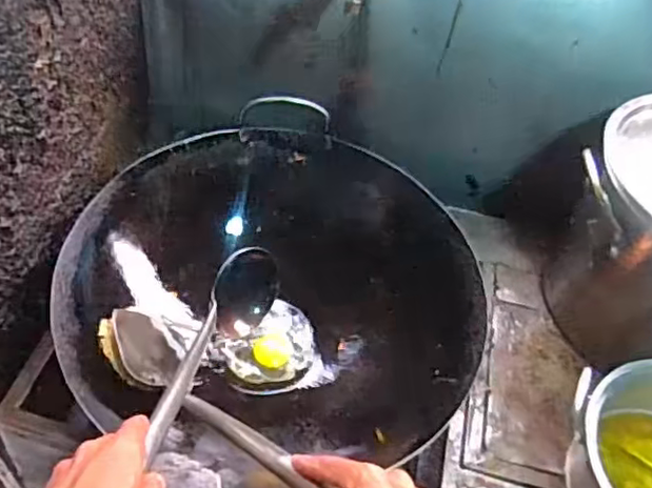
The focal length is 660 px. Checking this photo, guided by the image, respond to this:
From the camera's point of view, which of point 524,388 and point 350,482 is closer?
point 350,482

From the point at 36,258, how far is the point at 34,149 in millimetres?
132

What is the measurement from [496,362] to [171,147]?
483 mm

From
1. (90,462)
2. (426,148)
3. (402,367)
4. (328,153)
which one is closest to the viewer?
(90,462)

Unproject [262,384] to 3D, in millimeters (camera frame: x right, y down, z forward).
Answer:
(-76, 168, 779)

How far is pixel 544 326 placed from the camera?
34.11 inches

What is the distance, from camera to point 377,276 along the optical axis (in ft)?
2.732

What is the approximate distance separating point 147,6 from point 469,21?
42.6cm

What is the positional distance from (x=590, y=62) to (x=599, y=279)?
1.009 feet

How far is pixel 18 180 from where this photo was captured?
689mm

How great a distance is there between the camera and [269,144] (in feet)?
2.844

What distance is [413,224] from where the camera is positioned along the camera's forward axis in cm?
82.6

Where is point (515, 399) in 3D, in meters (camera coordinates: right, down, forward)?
(0.219, 0.181, 0.783)

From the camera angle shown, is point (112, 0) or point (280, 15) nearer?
point (112, 0)

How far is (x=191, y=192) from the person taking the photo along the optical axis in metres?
0.842

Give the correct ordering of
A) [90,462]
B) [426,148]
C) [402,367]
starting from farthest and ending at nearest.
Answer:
[426,148] → [402,367] → [90,462]

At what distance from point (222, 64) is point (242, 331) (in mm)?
394

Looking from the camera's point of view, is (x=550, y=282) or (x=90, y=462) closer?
(x=90, y=462)

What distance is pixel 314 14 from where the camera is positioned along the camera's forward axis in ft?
2.890

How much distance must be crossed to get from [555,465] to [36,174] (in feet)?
2.156

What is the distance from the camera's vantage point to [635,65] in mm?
919

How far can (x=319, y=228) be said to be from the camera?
869mm

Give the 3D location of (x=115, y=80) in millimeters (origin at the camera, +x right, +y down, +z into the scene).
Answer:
(-284, -221, 866)
